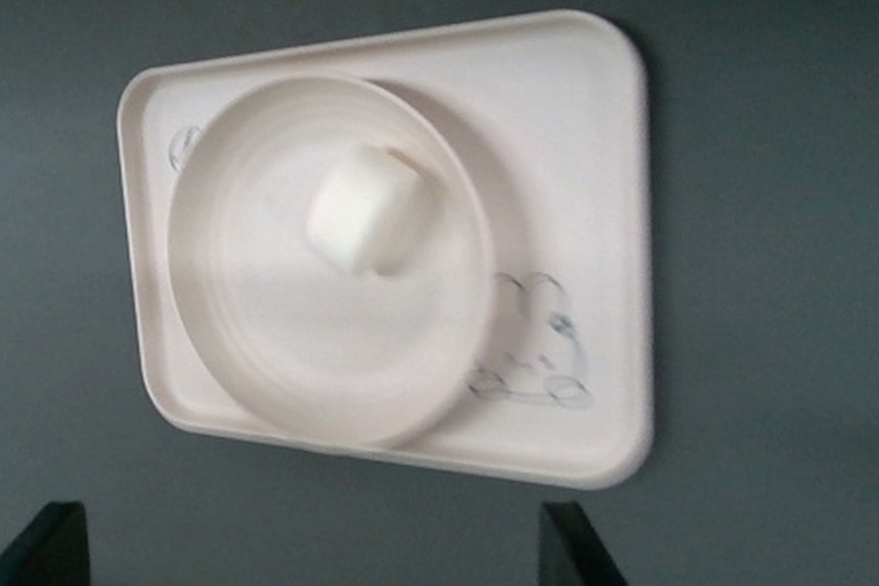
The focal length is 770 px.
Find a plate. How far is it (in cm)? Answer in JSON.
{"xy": [341, 358], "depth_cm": 42.1}
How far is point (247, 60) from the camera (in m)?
0.42
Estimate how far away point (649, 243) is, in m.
0.34
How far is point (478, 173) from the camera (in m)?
0.37
